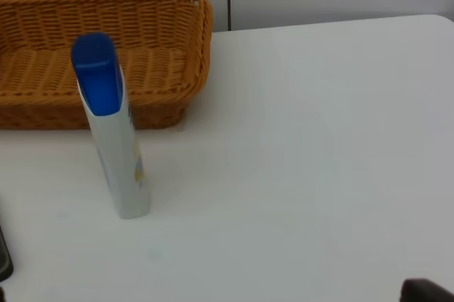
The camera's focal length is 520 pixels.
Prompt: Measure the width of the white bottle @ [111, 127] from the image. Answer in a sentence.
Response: The real-world width of the white bottle @ [111, 127] is close to 3.2 centimeters.

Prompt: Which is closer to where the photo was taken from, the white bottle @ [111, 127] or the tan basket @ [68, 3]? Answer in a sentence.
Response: Between the white bottle @ [111, 127] and the tan basket @ [68, 3], the one closer to the camera is the white bottle.

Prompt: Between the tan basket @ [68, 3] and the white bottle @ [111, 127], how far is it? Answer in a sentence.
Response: The actual distance between the white bottle @ [111, 127] and the tan basket @ [68, 3] is close to 30.3 centimeters.

